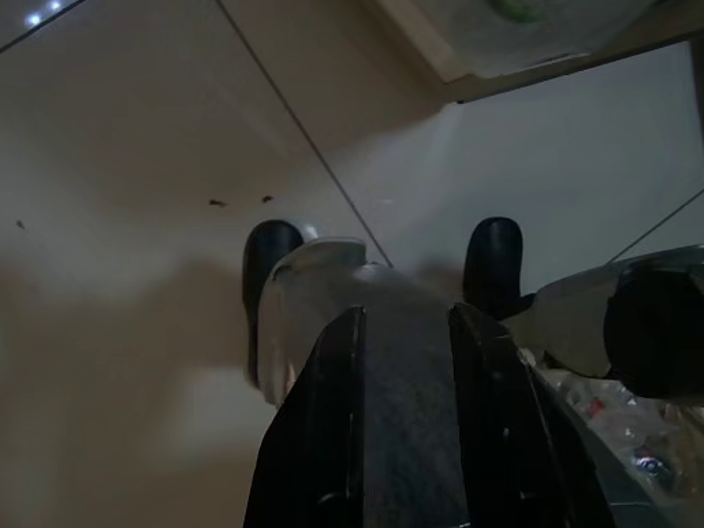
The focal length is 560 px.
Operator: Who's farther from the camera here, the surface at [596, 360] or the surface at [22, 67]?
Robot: the surface at [22, 67]
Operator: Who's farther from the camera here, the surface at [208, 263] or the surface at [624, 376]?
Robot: the surface at [208, 263]
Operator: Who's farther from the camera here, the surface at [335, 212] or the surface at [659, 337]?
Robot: the surface at [335, 212]
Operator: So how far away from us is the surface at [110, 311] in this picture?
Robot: roughly 0.603 m
